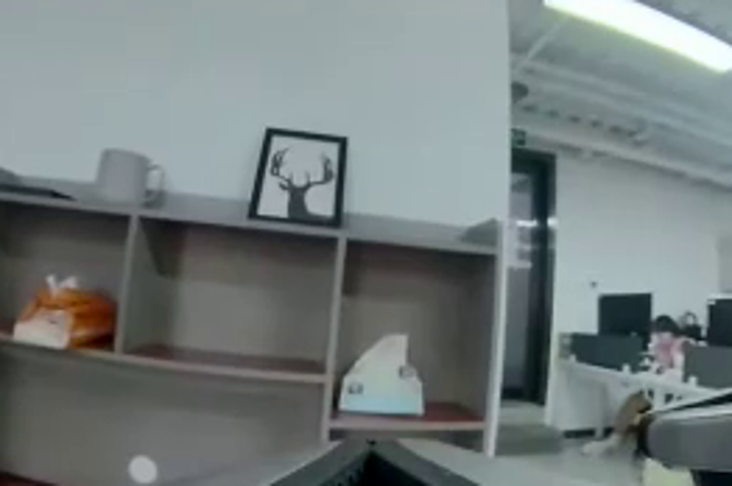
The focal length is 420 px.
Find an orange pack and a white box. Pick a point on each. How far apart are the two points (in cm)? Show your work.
Orange pack: at (57, 319), depth ≈ 52.8 cm
White box: at (378, 381), depth ≈ 65.2 cm
Gap in the image plane ≈ 47.9 cm
Depth gap = 65.2 - 52.8 = 12.4 cm
Straight-line distance = √(gap in the image plane² + depth gap²) = √(47.9² + 12.4²) = 49.5 cm
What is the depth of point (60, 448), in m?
0.626
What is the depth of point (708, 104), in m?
2.785
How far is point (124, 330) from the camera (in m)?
0.559
